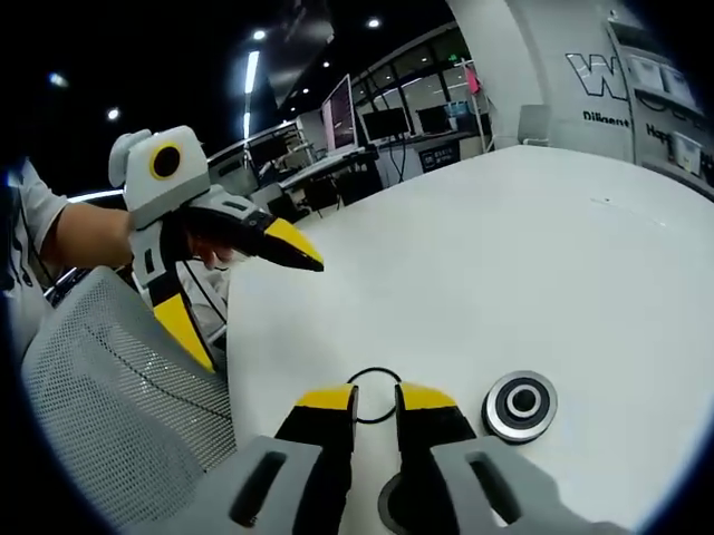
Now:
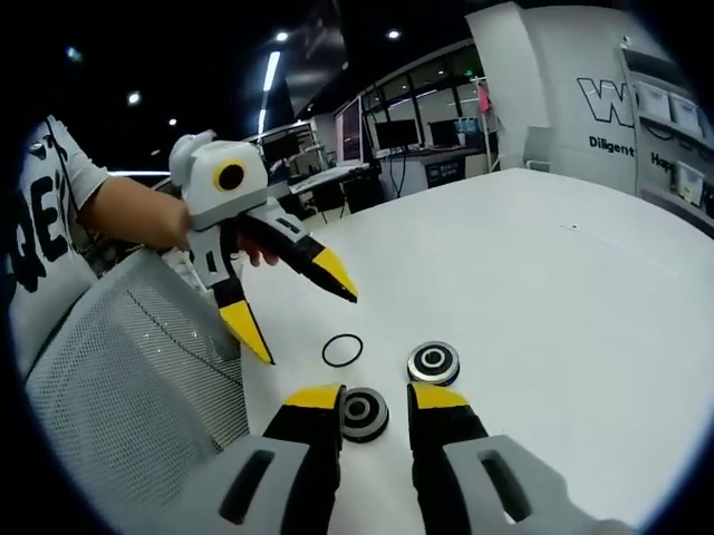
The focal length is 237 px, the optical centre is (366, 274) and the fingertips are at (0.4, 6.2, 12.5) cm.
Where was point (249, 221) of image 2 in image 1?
[194, 212]
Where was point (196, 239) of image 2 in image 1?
[137, 239]
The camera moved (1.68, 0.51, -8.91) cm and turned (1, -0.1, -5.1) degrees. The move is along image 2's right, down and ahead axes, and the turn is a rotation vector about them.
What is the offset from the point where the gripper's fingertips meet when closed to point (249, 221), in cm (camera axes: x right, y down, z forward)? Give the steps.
In image 1: (194, 212)
Lens distortion: too large to triangulate
Depth ~ 19.3 cm
Right of the camera ~ -10.7 cm
Down from the camera ~ -4.8 cm
From the fingertips = (right, down, depth) - fingertips = (-10.7, -4.8, 19.3) - (0.4, 6.2, 12.5) = (-11.1, -11.0, 6.8) cm
Between the fingers? no
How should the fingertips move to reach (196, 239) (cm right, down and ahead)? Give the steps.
In image 1: (137, 239)
Lens distortion: too large to triangulate
Depth ~ 16.1 cm
Right of the camera ~ -14.3 cm
Down from the camera ~ -3.0 cm
From the fingertips = (right, down, depth) - fingertips = (-14.3, -3.0, 16.1) - (0.4, 6.2, 12.5) = (-14.7, -9.2, 3.6) cm
Between the fingers? no
